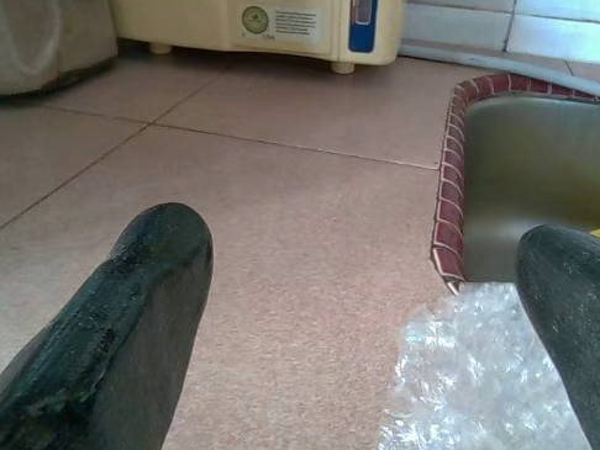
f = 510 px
Given the point at (209,183) and the point at (483,435), return the one farther from the camera.
point at (209,183)
How far is the point at (310,101) located from the point at (483,435)? (in cm)
28.7
Give me the range from the camera to the point at (321,233). (in cm)
22.5
What depth does the camera see the point at (310,101) at? (in cm)
35.4
Of the point at (280,317) and the point at (179,302), which one is farther from the camera?
point at (280,317)
